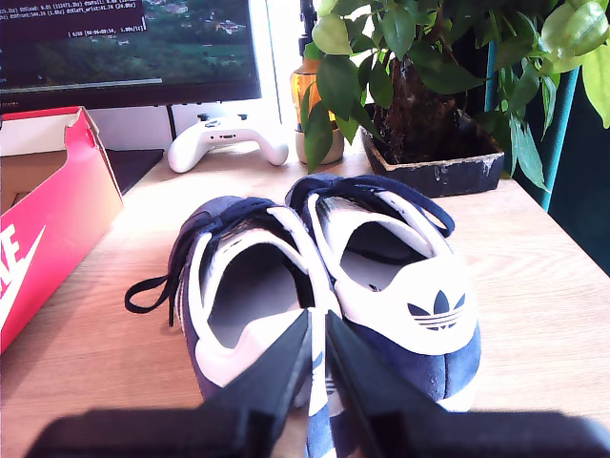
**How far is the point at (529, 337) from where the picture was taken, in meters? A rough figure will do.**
0.28

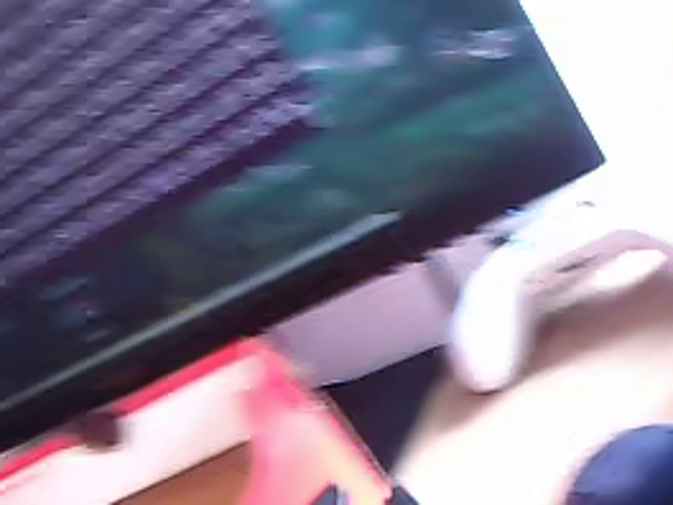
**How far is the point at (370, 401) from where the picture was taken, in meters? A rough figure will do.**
0.70

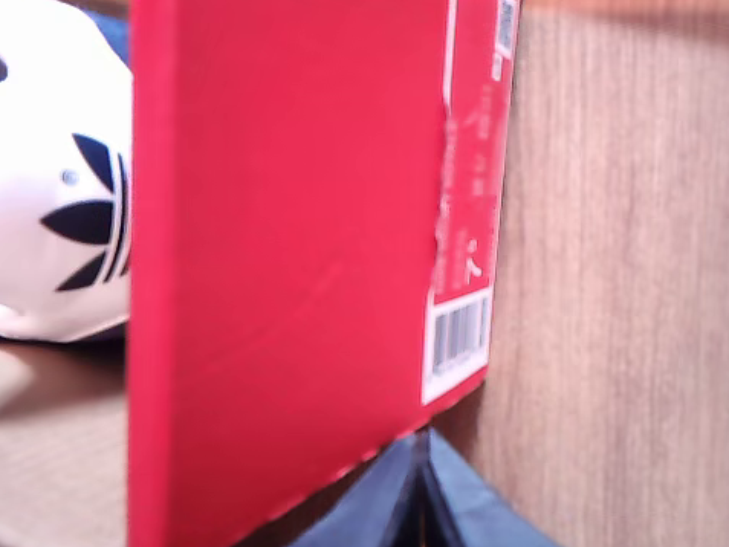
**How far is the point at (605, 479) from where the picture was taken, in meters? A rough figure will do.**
0.16

